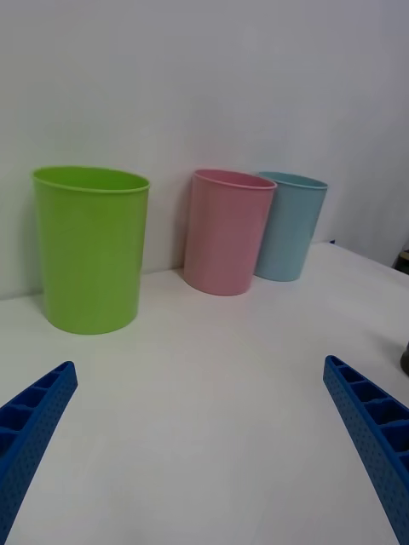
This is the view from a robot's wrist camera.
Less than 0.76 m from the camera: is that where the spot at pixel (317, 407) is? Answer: Yes.
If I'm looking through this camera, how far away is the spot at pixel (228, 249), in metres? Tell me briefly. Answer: Seen from the camera, the spot at pixel (228, 249) lies at a depth of 0.617 m.
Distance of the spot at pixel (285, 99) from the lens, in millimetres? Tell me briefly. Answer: The depth of the spot at pixel (285, 99) is 716 mm.
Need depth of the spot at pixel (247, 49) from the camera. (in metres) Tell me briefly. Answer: Along the camera's viewing axis, the spot at pixel (247, 49) is 0.608 m out.
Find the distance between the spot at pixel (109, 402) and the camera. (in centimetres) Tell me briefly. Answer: The distance between the lens and the spot at pixel (109, 402) is 39.0 cm.
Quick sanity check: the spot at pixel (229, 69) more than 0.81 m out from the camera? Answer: No.
